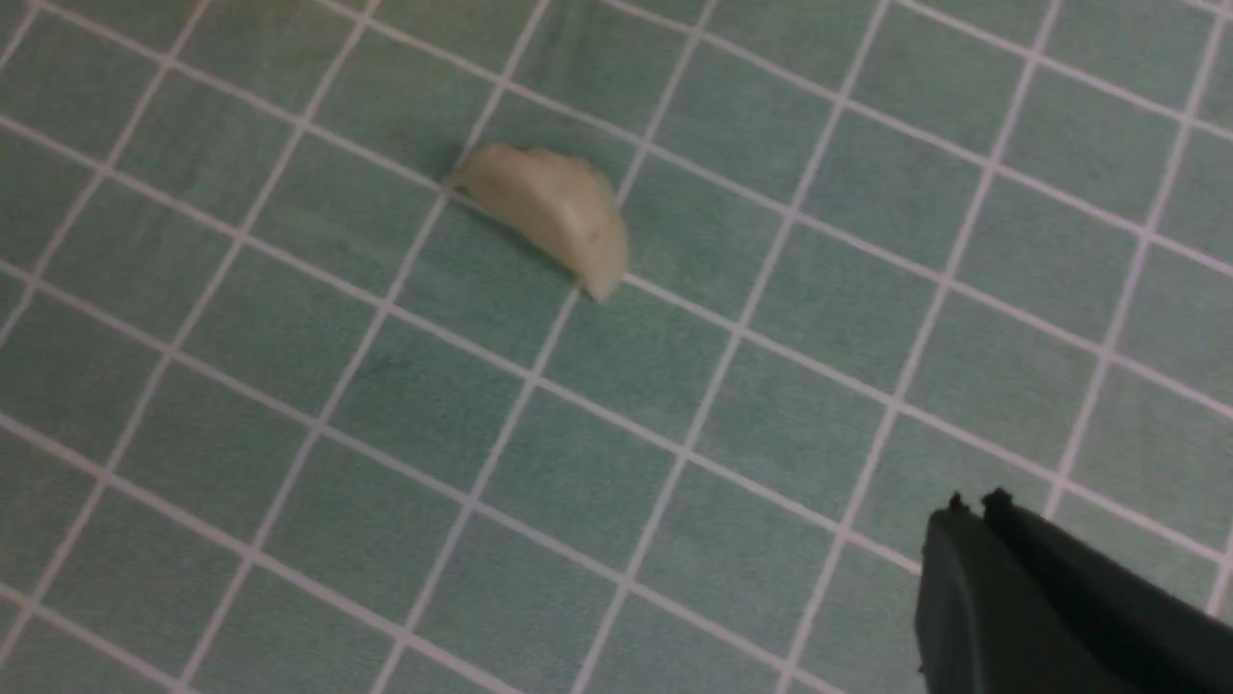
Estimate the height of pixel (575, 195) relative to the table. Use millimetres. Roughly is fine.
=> It's 24 mm up.
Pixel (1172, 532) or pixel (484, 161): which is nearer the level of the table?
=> It's pixel (1172, 532).
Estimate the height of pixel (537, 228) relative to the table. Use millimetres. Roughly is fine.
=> It's 16 mm up.
